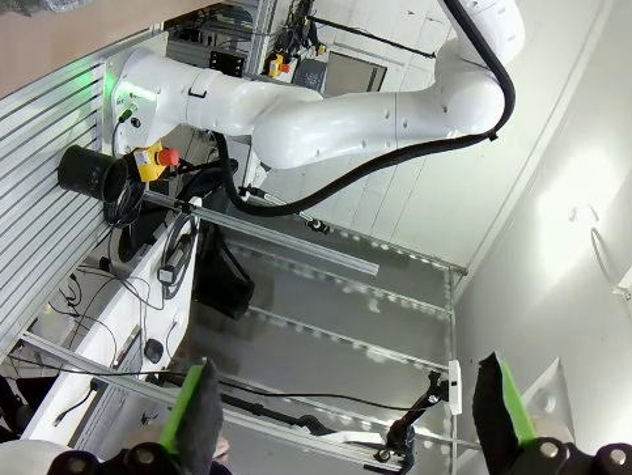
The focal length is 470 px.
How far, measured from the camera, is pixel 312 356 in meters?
3.191

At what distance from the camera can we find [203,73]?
32.71 inches

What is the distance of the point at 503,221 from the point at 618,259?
5.744ft

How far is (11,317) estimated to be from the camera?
2.260 feet

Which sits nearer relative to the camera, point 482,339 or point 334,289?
point 482,339

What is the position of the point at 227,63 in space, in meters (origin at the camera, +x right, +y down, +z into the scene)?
(-0.386, -0.755, 1.941)

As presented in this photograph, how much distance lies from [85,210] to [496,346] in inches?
116.86

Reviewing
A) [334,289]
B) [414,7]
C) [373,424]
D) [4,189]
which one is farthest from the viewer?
[334,289]

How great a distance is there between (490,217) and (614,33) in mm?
1841

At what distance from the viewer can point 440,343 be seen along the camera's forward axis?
3600mm

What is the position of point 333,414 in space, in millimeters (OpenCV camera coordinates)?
(105, 1107, 2835)

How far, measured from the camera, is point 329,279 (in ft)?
12.487

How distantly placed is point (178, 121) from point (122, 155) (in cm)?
14.8

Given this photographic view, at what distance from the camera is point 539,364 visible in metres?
2.475

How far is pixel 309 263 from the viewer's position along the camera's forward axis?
3.829 m

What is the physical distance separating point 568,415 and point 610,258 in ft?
2.710

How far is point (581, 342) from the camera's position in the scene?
2.147 meters

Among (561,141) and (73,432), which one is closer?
(73,432)

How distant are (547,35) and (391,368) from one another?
2705 millimetres

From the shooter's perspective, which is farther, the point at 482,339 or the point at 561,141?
the point at 482,339

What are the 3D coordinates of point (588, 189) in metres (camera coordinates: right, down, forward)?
(1.652, -0.303, 2.548)

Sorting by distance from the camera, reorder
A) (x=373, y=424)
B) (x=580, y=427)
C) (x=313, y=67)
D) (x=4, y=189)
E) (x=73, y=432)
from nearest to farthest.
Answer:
1. (x=4, y=189)
2. (x=73, y=432)
3. (x=580, y=427)
4. (x=313, y=67)
5. (x=373, y=424)

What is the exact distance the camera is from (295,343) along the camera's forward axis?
3241 mm
